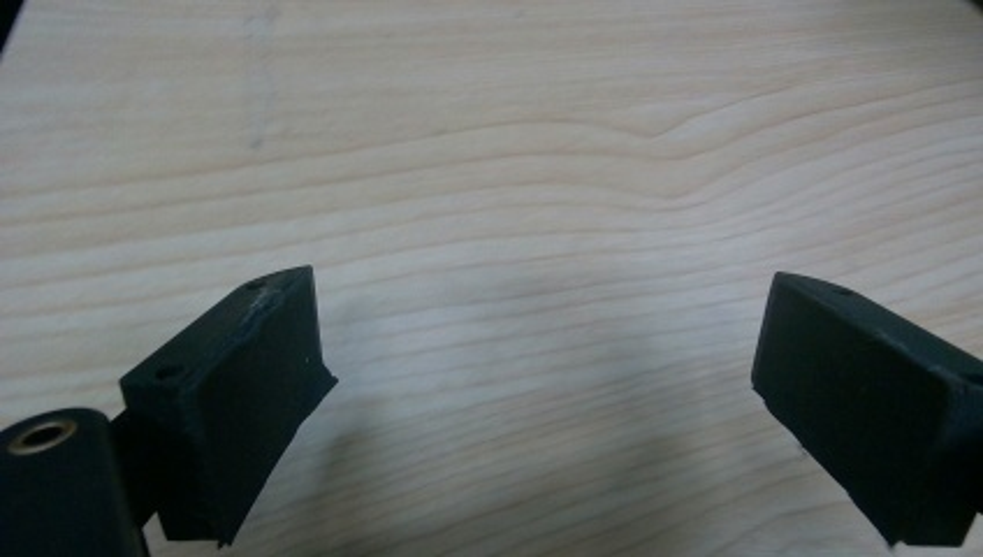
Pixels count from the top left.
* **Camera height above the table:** 11.2 centimeters
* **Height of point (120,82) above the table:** 0.0 centimeters
